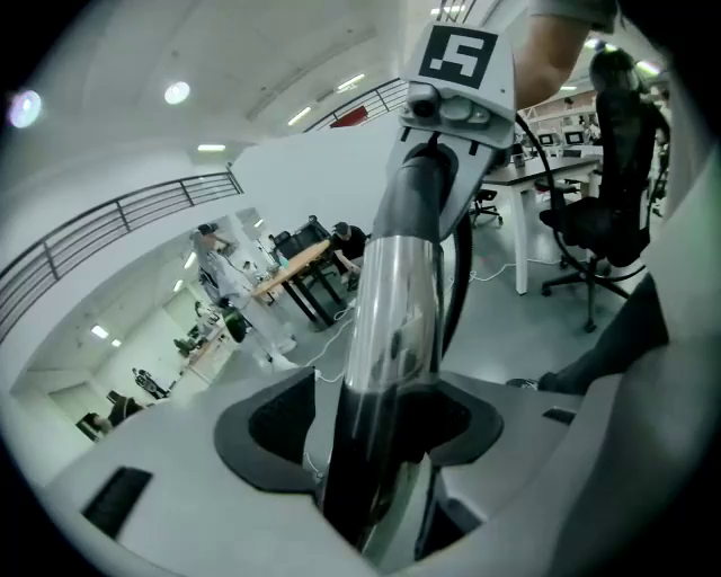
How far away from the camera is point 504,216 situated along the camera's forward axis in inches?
73.54

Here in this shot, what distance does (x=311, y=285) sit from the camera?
3.204 meters

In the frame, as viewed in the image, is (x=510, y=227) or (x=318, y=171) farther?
(x=318, y=171)

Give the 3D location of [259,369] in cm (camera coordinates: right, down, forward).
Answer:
(-129.6, 107.1, 186.4)

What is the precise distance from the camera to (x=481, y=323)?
976mm

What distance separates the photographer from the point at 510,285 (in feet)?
3.454

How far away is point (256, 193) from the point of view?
3775 mm

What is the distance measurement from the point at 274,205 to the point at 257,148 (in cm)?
159.4

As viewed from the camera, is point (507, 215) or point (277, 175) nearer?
point (507, 215)

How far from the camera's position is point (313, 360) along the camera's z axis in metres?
1.528

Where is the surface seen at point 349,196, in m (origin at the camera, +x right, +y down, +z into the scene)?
(-0.262, -2.070, 3.690)

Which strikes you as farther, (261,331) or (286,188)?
(286,188)

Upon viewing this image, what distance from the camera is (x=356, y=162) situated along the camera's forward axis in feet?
10.896

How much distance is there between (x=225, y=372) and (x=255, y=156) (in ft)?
16.055

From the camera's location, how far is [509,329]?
2.711ft

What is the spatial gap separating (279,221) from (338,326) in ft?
11.979

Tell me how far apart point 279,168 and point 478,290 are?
15.219ft

